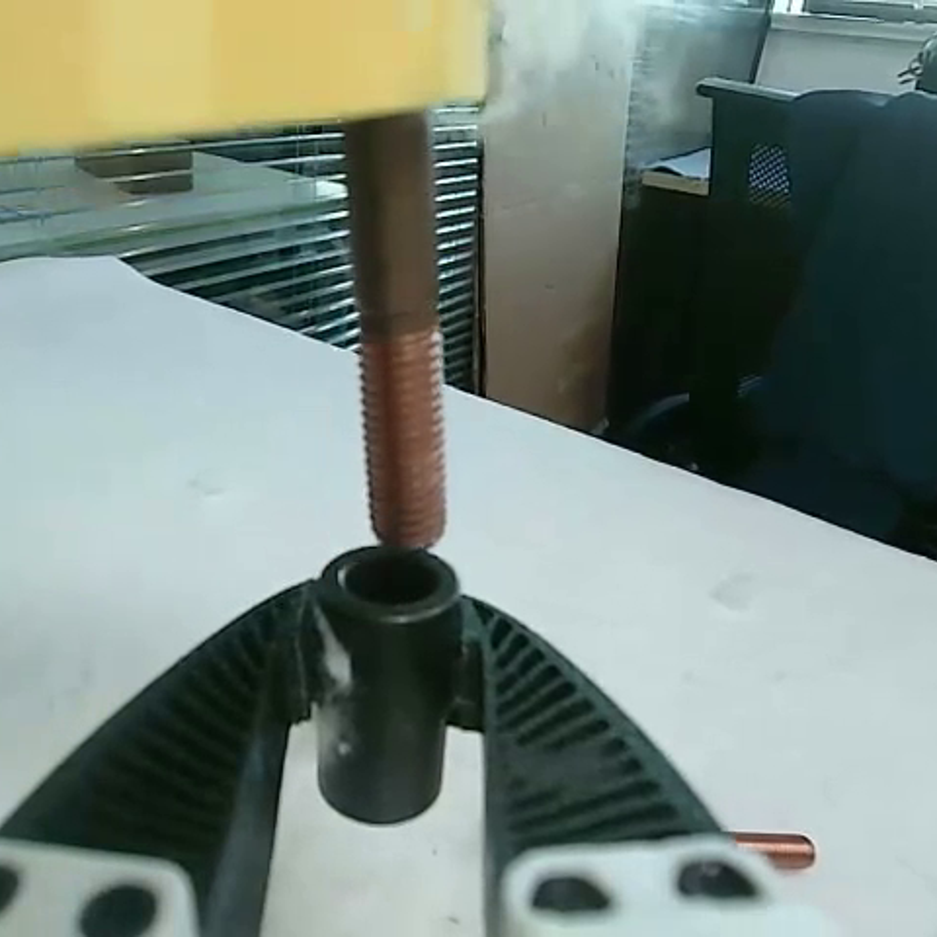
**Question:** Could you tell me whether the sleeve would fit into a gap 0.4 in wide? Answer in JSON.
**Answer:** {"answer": false}

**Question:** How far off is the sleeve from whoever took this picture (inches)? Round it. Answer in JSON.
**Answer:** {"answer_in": 5}

